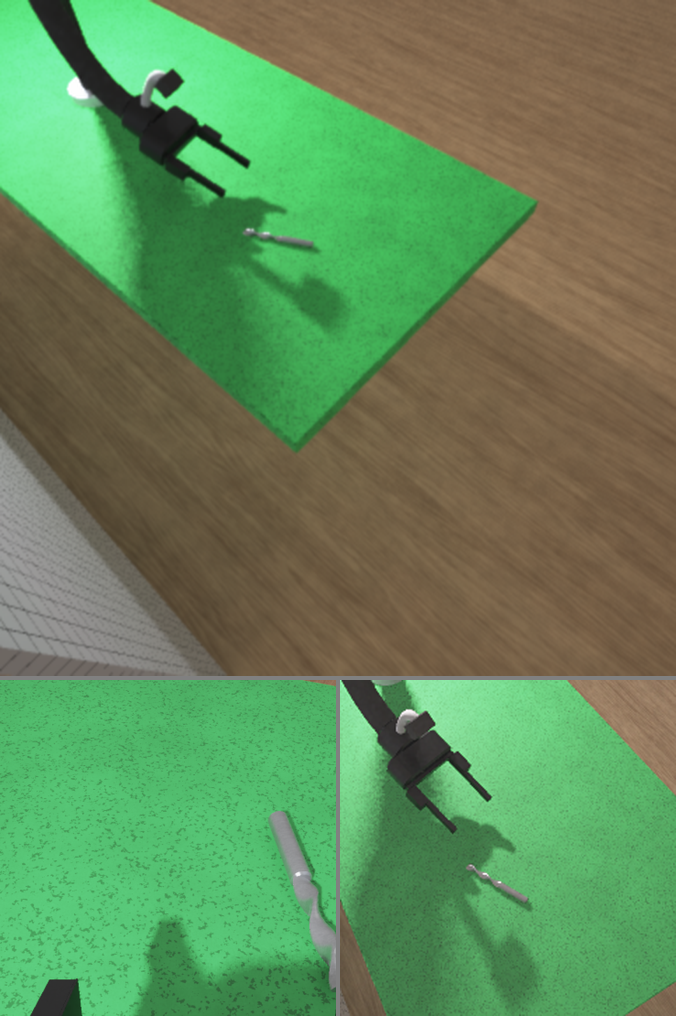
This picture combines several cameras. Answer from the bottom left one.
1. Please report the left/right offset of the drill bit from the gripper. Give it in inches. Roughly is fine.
2 to the right
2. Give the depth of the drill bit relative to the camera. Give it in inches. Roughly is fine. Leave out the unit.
9
